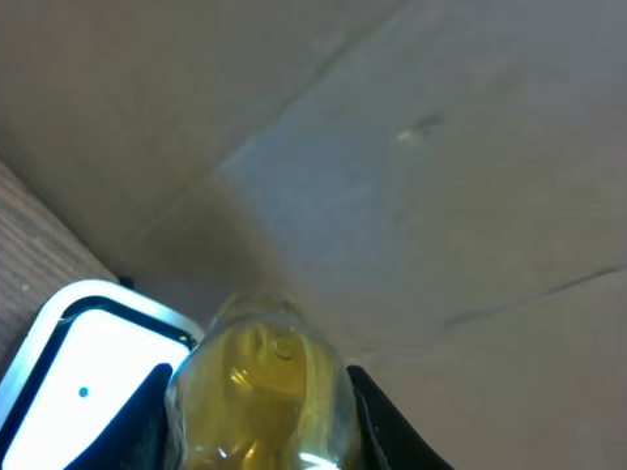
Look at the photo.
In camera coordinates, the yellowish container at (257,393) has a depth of 7.2 centimeters.
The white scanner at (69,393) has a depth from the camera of 17.0 centimeters.
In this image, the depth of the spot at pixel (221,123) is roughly 21.4 centimeters.
